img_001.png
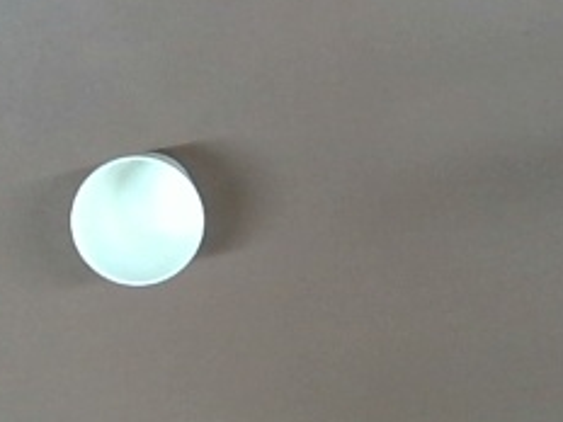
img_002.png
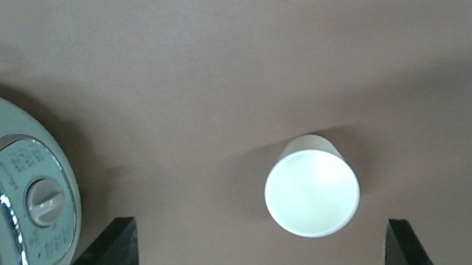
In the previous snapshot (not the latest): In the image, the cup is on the left.
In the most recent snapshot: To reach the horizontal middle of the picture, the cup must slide left.
